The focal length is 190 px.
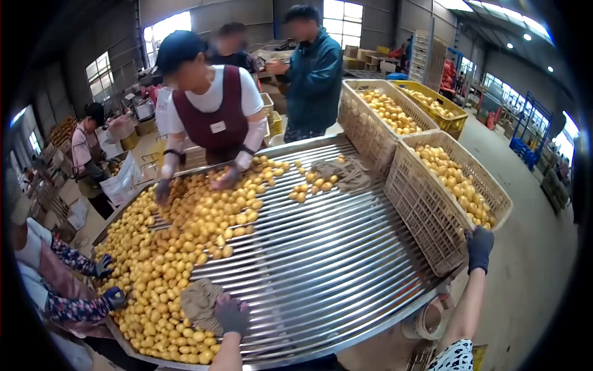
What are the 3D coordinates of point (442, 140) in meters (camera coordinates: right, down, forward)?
(0.721, -0.199, 0.719)

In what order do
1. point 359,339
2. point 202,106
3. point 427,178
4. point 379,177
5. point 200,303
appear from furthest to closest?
point 379,177 > point 202,106 > point 427,178 > point 200,303 > point 359,339

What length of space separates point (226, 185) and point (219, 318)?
1.903ft

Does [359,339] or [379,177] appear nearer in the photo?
[359,339]

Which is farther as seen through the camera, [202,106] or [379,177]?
[379,177]

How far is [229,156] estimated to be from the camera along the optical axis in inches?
37.29

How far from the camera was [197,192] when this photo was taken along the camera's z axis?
0.87 metres

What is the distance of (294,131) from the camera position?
61.61 inches

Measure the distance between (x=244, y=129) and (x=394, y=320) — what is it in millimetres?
960

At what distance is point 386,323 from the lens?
41.5 cm

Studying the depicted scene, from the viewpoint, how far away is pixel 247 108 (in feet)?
2.50

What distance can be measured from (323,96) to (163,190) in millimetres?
1154

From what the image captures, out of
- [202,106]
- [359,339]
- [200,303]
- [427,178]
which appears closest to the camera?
[359,339]

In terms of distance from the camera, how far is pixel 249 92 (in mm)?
735

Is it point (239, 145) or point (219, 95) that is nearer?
point (219, 95)

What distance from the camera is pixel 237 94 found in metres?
0.72

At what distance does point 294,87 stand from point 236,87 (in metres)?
0.54

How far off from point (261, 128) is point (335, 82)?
25.33 inches

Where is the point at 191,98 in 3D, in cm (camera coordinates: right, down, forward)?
(-44.2, -34.7, 66.1)

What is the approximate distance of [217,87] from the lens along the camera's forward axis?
67.3 cm

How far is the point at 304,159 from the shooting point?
1.05 metres

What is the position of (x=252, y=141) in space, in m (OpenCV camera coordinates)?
(-0.201, -0.177, 0.845)

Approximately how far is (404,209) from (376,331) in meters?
0.51
